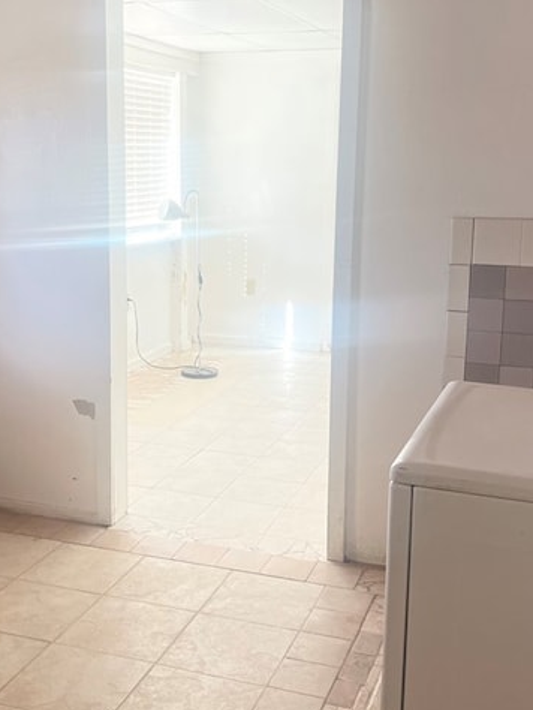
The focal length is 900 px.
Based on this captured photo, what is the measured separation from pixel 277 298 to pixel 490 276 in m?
3.80

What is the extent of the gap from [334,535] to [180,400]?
2.25 m

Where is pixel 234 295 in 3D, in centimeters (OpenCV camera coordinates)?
(-25, -45, 679)

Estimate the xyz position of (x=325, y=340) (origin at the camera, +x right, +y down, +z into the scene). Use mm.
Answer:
(431, -109, 6659)

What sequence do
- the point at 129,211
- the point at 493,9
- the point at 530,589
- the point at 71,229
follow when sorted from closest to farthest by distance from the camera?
the point at 530,589 < the point at 493,9 < the point at 71,229 < the point at 129,211

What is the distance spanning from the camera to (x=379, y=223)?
10.1ft

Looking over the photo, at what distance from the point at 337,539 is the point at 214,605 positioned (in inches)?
21.8

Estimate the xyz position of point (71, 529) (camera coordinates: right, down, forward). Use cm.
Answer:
(-78, 70, 362)

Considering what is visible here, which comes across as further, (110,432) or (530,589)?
(110,432)

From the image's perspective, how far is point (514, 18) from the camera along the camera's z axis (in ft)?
9.27

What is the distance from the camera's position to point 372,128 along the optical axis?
303 centimetres

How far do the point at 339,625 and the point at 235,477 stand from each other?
1359mm

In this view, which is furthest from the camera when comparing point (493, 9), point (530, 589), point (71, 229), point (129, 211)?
point (129, 211)

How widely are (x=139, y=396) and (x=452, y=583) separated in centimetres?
403

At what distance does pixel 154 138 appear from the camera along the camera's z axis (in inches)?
242

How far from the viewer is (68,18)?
10.7 ft

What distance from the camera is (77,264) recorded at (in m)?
3.47

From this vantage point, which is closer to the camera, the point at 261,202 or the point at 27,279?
the point at 27,279

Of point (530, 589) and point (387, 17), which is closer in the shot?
point (530, 589)

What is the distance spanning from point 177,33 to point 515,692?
4766 mm

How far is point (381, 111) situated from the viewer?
3013 millimetres

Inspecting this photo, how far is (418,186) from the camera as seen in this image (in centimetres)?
302

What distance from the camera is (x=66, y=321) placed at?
11.6ft
